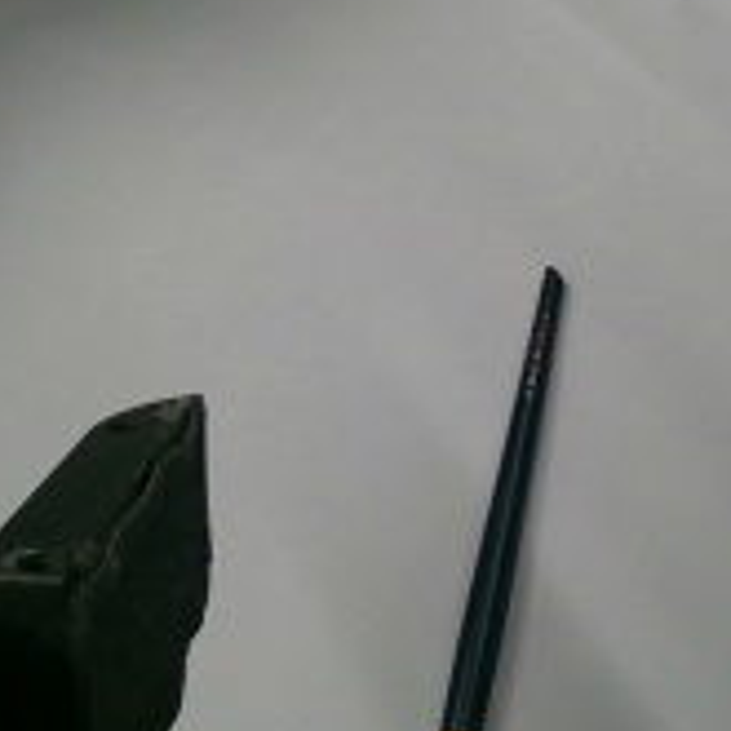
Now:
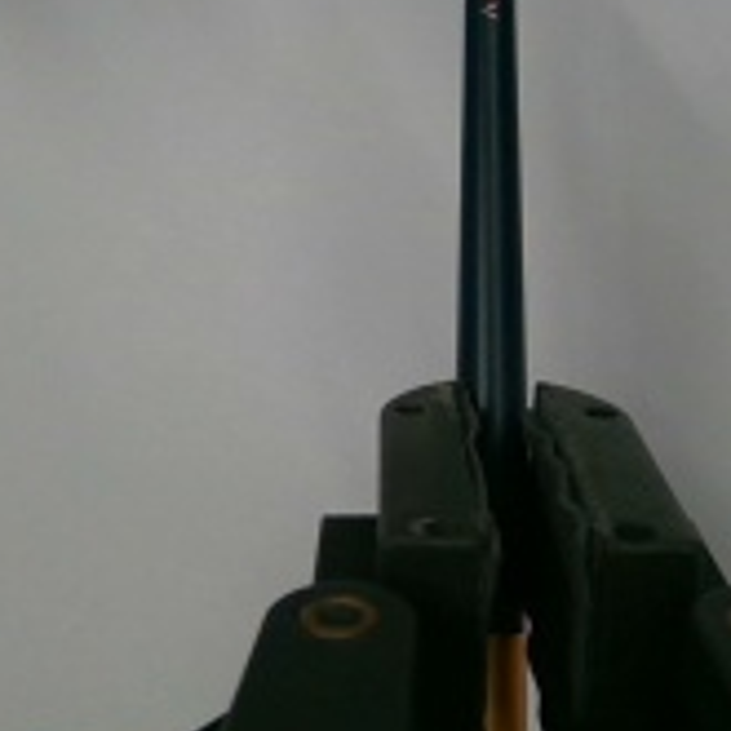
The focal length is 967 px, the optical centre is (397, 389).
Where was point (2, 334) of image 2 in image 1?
[6, 480]
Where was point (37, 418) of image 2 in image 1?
hidden
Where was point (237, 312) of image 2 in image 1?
hidden
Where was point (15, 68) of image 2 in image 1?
[32, 298]
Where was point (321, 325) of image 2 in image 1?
[248, 453]
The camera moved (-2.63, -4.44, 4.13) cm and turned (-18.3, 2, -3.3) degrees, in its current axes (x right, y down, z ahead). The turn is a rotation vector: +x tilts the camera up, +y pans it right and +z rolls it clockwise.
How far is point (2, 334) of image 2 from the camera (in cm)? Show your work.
Match in image 1: (6, 480)
Lens distortion: small
Without the rotation = (6, 480) rotated by (18.3, -2, 3.3) degrees = (-40, 141)
Disparity in y = 141 - 334 = -193 px
Pixels from centre = 141 - 389 = -248 px
Depth = (focal length × move down - pixels from centre × move ahead) / disparity = (967 × (-4.44) - (-248) × 4.13) / (-193) = (-4293.48 - (-1024.24)) / (-193) = -3269.24 / (-193) = 16.9 cm
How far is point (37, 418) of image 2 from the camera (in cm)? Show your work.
Match in image 1: hidden, so can't triangulate
Depth by eye ≈ 16.4 cm
